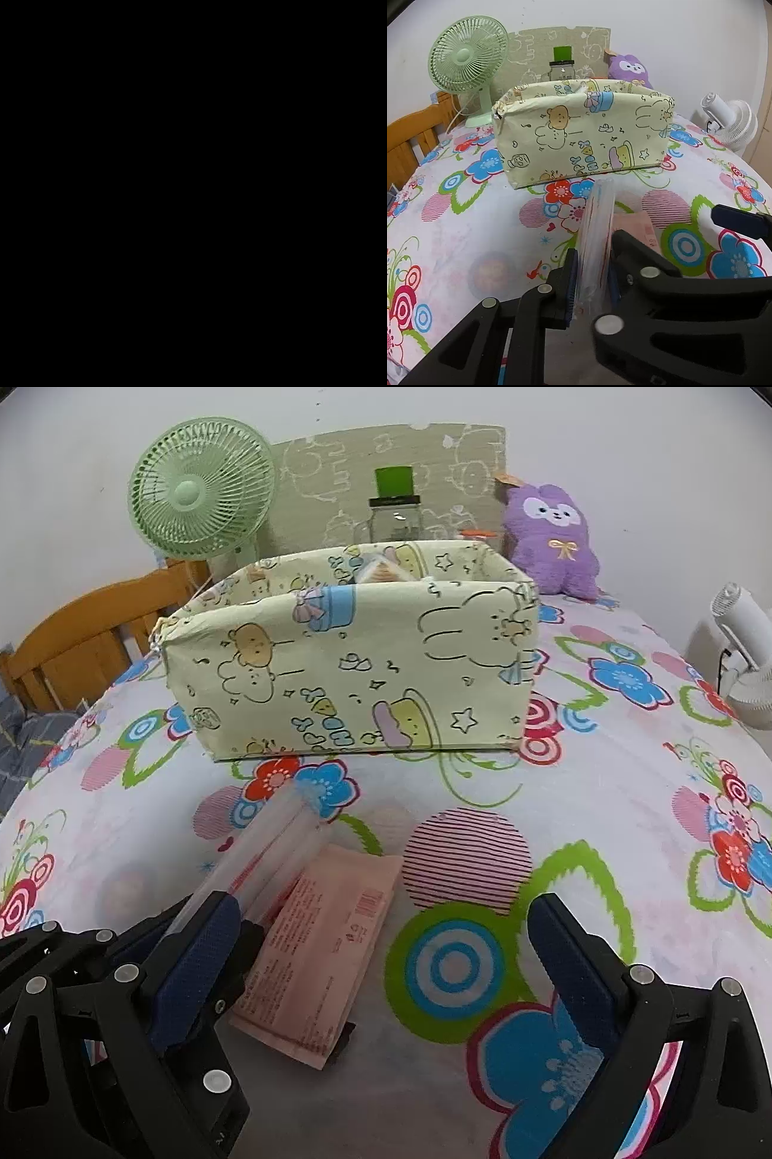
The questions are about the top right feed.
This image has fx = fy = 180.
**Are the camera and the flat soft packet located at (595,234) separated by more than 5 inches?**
Nope.

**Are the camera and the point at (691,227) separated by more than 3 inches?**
Yep.

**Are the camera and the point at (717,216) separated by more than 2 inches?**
Yep.

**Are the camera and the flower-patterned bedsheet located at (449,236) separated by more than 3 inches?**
Yep.

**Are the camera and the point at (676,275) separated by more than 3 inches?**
Nope.

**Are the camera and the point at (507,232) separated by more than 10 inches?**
Nope.

